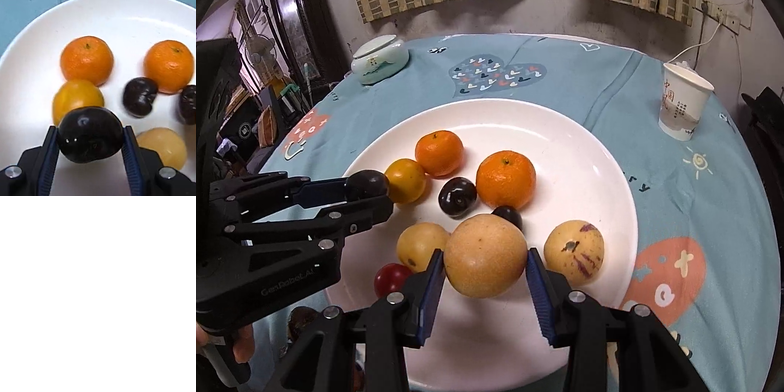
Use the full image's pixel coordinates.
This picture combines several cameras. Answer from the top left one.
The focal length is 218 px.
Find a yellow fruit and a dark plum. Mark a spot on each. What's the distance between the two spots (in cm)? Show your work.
Yellow fruit: pixel (77, 97), depth ≈ 14.8 cm
Dark plum: pixel (91, 134), depth ≈ 11.1 cm
Offset across the image ≈ 1.8 cm
Depth offset = 14.8 − 11.1 = 3.7 cm
Straight-line distance = √(offset across the image² + depth offset²) = √(1.8² + 3.7²) = 4.1 cm
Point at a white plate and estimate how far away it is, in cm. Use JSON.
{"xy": [160, 14], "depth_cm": 22.4}
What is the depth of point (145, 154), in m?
0.095
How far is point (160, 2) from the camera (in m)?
0.222
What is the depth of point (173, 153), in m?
0.130
